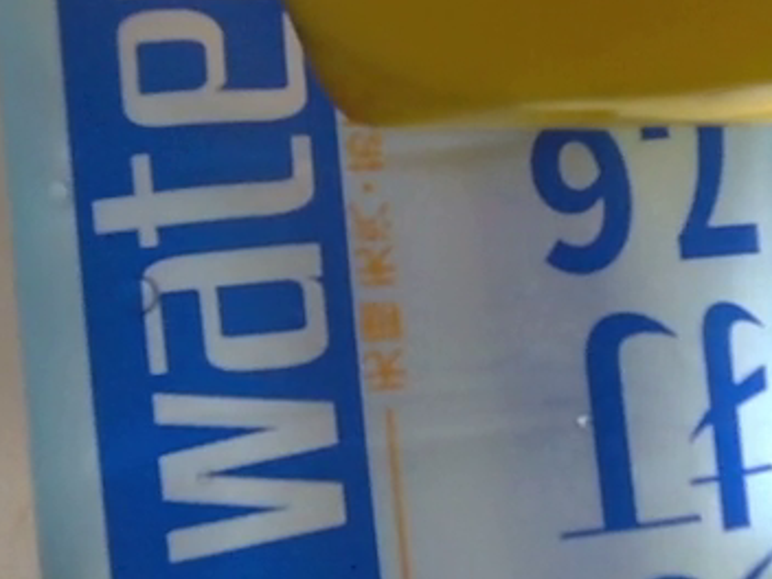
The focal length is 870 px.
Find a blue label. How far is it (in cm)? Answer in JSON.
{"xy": [202, 130], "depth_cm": 5.6}
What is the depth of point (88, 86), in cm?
5.6
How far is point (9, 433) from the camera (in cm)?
29.7
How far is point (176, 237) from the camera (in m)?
0.056
